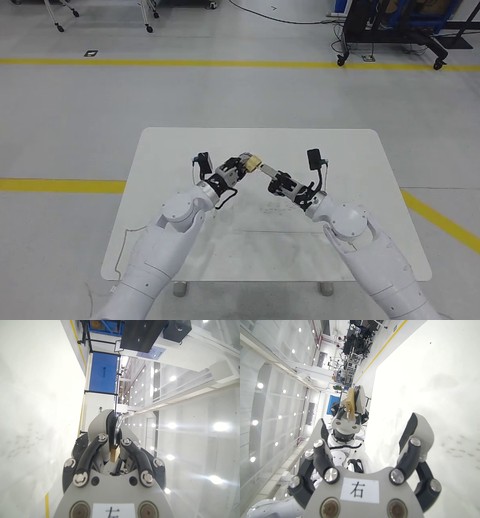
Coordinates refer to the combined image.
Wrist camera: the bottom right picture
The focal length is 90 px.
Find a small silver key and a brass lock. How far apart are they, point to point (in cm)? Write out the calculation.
Small silver key: at (348, 415), depth ≈ 15.1 cm
Brass lock: at (350, 402), depth ≈ 14.1 cm
Gap across the image ≈ 2.1 cm
Depth gap = 15.1 - 14.1 = 1.0 cm
Total distance = √(gap across the image² + depth gap²) = √(2.1² + 1.0²) = 2.3 cm
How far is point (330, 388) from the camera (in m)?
5.90
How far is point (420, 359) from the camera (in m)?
0.27
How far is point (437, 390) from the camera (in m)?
0.21
